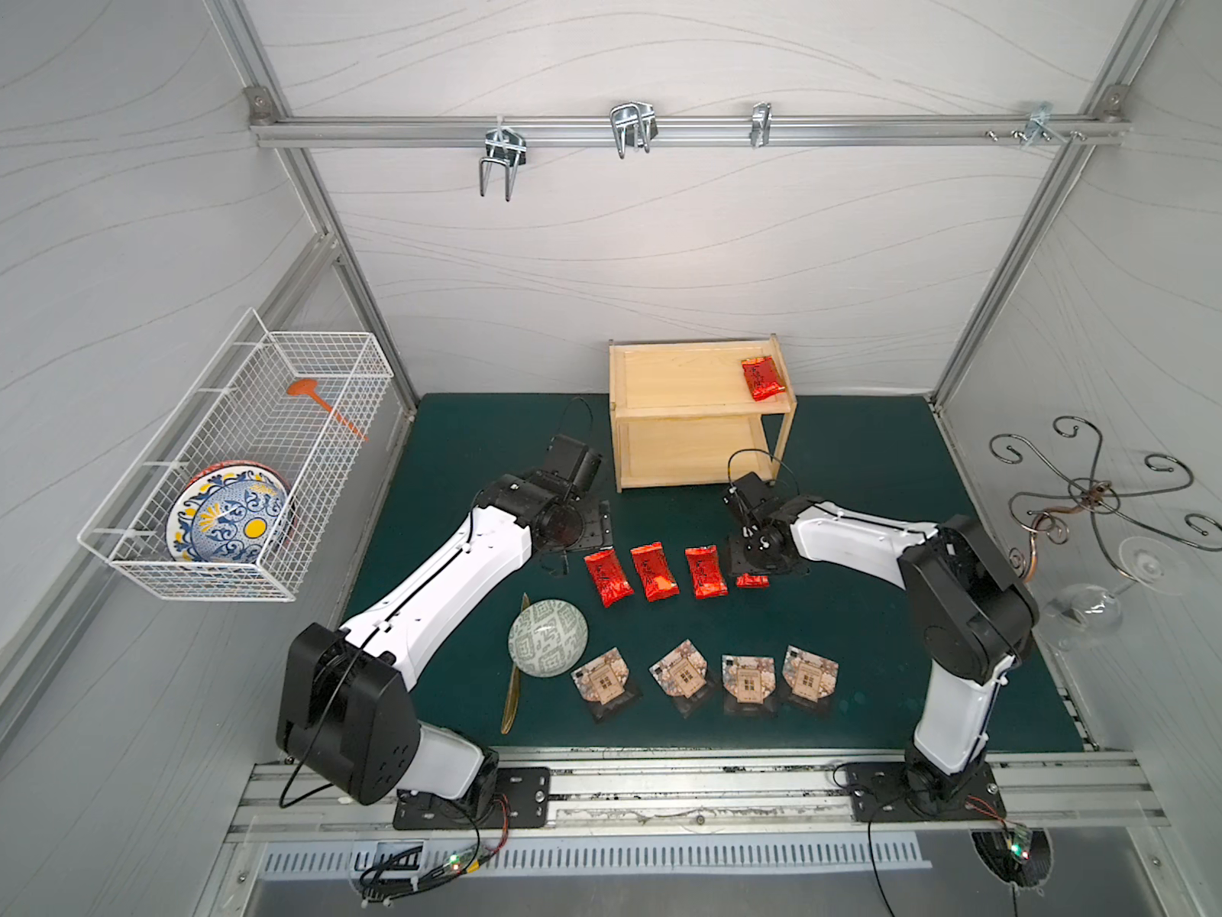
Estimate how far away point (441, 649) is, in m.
0.492
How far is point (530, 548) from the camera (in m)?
0.572
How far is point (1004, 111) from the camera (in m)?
0.835
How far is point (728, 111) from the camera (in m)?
0.831
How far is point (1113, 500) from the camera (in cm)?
68.4
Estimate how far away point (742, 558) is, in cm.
88.0
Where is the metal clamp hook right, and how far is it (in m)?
(1039, 126), 0.780 m
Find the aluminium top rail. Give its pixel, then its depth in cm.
(667, 131), 80.0 cm
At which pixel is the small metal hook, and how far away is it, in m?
(761, 131), 0.796 m
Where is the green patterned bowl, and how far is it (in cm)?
(547, 639), 88.3 cm
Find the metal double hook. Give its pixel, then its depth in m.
(504, 144), 0.796 m
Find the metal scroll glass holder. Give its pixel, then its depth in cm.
(1074, 451), 72.9 cm
